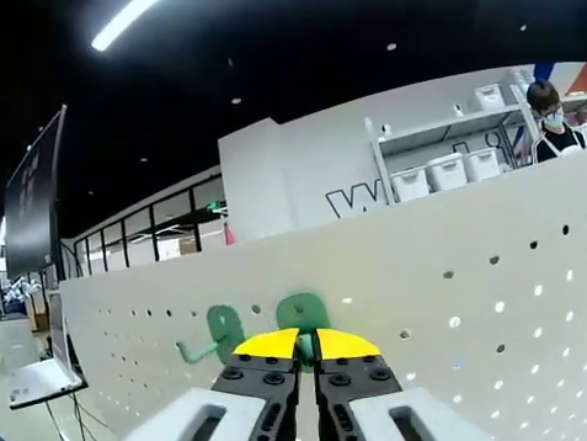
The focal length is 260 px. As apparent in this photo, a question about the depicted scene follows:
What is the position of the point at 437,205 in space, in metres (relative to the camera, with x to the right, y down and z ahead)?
(0.068, -0.007, 0.111)

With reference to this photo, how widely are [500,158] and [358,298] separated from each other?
2.88 metres

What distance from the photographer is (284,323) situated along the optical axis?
0.12m

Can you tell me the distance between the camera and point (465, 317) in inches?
4.05

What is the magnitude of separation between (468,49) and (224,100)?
2671mm

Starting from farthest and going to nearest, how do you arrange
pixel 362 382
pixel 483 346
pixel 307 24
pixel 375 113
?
pixel 375 113
pixel 307 24
pixel 483 346
pixel 362 382

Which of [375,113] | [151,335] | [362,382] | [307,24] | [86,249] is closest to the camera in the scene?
[362,382]

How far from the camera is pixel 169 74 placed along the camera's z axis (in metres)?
1.87

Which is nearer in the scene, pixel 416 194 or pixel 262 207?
pixel 416 194

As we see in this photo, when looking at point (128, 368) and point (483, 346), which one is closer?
point (483, 346)

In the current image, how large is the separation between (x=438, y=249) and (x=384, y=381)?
2.73 inches

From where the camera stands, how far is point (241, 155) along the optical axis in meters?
2.84

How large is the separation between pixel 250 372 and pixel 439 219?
0.10 meters

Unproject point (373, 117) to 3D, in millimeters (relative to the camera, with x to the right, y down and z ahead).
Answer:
(842, -1081, 2508)

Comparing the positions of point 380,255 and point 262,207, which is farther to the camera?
point 262,207

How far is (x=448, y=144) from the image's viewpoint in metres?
2.23

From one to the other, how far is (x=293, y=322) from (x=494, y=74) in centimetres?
347.8

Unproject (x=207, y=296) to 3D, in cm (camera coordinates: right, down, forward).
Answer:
(-5.5, 4.8, 15.4)

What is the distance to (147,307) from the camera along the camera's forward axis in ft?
0.58

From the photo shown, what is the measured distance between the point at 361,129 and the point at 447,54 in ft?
4.30

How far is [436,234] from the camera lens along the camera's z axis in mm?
110

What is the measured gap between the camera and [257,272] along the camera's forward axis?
0.466 ft

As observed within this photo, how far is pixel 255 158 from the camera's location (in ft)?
9.14
